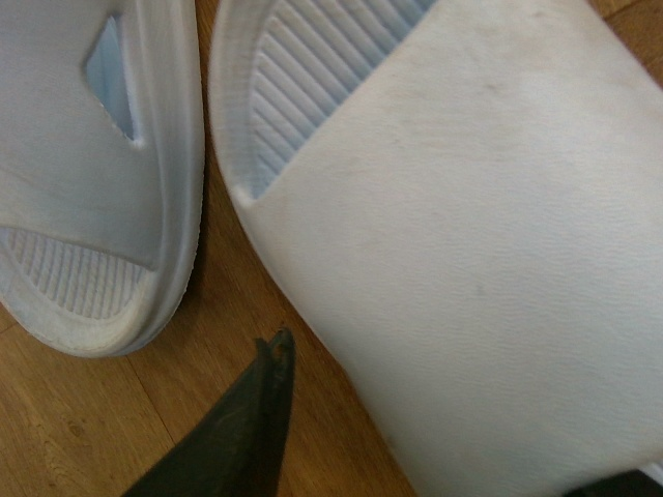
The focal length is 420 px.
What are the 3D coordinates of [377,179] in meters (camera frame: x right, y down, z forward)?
(0.008, -0.013, 0.074)

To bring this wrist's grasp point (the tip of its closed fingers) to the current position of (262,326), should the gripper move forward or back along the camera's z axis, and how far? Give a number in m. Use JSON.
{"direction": "forward", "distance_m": 0.036}

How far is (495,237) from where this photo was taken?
0.066 metres

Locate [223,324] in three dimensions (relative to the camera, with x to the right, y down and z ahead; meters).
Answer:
(-0.037, 0.024, 0.143)

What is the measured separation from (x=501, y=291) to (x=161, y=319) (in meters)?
0.100

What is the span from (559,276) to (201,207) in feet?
0.324

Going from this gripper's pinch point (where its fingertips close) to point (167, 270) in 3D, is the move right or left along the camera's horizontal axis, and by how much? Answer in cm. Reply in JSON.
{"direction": "left", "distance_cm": 5.5}

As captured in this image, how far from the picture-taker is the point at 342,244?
0.257ft

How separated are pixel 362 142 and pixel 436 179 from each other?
0.015m

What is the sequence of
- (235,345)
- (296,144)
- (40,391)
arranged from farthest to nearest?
(40,391) > (235,345) > (296,144)

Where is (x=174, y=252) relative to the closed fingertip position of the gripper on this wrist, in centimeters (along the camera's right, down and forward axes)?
(-5.3, -2.2, 1.6)

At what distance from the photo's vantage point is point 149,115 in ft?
0.339

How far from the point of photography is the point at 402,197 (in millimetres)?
72

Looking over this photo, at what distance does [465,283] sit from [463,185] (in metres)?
0.016

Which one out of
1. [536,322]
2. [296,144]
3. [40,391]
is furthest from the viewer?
[40,391]

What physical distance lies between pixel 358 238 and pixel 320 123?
0.025m

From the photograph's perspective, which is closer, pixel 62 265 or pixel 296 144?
pixel 296 144

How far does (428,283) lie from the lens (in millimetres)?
71

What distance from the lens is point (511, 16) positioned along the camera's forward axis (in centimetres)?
6.8

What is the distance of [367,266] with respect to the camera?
7.6cm

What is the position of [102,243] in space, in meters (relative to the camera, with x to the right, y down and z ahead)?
(-0.058, -0.003, 0.103)

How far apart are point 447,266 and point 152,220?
0.262 ft

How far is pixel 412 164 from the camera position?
0.071 metres

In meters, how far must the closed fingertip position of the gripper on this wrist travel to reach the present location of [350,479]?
0.065

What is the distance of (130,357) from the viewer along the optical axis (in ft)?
0.530

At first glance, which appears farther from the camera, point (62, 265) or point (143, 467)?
point (143, 467)
